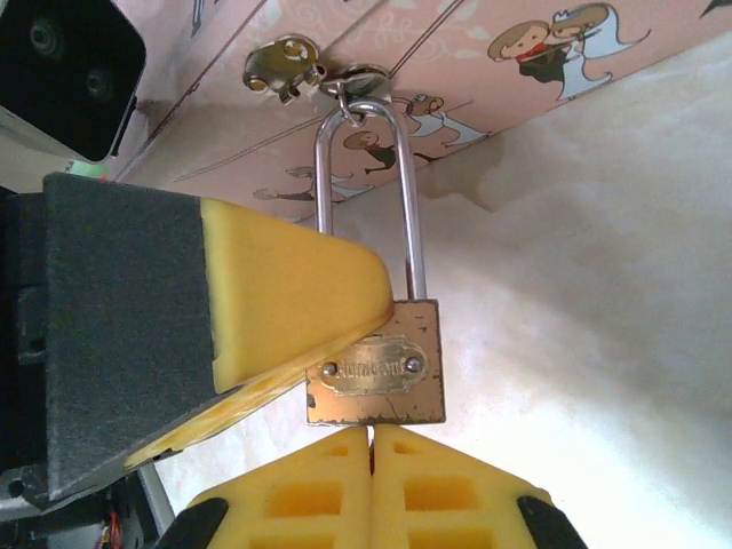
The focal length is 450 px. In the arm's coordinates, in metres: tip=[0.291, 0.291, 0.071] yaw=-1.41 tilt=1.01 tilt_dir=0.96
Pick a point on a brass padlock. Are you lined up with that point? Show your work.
Brass padlock: pixel (375, 366)
Going straight down, the gripper lands at: (519, 423)
Gap right in the picture ~ 0.003 m
Gap up in the picture ~ 0.017 m
Picture right, in the arm's axes = (cos(yaw), sin(yaw)) = (cos(-1.41), sin(-1.41)) = (0.160, -0.987)
Picture up, in the arm's axes = (-sin(yaw), cos(yaw)) = (0.987, 0.160)
Move = gap right * picture right + gap up * picture up = 0.003 * (0.160, -0.987) + 0.017 * (0.987, 0.160) = (0.017, 0.000) m
Goal = tip + move = (0.291, 0.291) + (0.017, 0.000) = (0.308, 0.291) m
Length of the move = sqrt(0.017**2 + 0.000**2) = 0.017 m
Lined up (within 0.02 m)? 0.017 < 0.02, so yes
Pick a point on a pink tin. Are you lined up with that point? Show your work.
Pink tin: pixel (458, 69)
Going straight down, the gripper lands at: (519, 423)
Gap right in the picture ~ 0.017 m, after correcting for the viewing angle (in raw pixels, the point is left of the landing spot)
Gap up in the picture ~ 0.084 m
Picture right, in the arm's axes = (cos(yaw), sin(yaw)) = (cos(-1.41), sin(-1.41)) = (0.160, -0.987)
Picture up, in the arm's axes = (-sin(yaw), cos(yaw)) = (0.987, 0.160)
Move = gap right * picture right + gap up * picture up = 0.017 * (0.160, -0.987) + 0.084 * (0.987, 0.160) = (0.086, -0.003) m
Goal = tip + move = (0.291, 0.291) + (0.086, -0.003) = (0.377, 0.288) m
Length of the move = sqrt(0.086**2 + (-0.003)**2) = 0.086 m
Lined up (within 0.02 m)? 0.086 >= 0.02, so no
